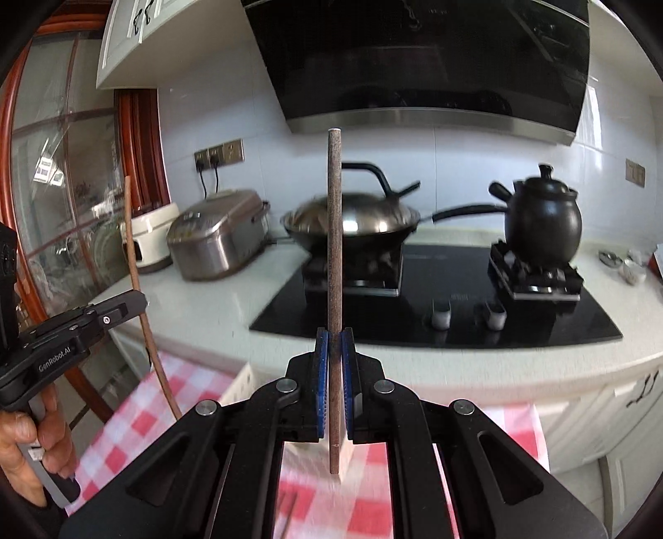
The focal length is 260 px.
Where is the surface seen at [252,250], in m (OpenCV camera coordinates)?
(-0.244, -0.073, 0.752)

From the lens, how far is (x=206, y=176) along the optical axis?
3.056 ft

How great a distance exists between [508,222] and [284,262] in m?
0.617

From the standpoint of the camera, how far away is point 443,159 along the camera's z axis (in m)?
0.693

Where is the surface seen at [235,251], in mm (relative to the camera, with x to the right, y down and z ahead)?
(-273, -63, 684)

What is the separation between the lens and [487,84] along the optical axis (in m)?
0.427

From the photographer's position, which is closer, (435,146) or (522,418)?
(522,418)

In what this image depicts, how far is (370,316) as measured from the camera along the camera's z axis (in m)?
0.467

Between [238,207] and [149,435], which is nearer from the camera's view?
[149,435]

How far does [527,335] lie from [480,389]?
6.07 inches

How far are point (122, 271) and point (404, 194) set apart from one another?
1.392 meters

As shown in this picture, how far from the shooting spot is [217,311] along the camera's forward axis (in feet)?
1.757

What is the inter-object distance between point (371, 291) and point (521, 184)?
1.399 feet

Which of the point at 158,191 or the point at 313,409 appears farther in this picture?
the point at 158,191

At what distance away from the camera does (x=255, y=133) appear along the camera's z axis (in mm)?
803

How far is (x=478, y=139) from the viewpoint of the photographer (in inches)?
24.61

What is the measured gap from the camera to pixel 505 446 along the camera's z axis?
1.82 inches

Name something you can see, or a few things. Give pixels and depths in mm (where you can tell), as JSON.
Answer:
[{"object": "range hood", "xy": [414, 62], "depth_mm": 446}, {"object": "red checked cloth", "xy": [124, 423]}, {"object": "darker chopstick", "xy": [334, 216]}]
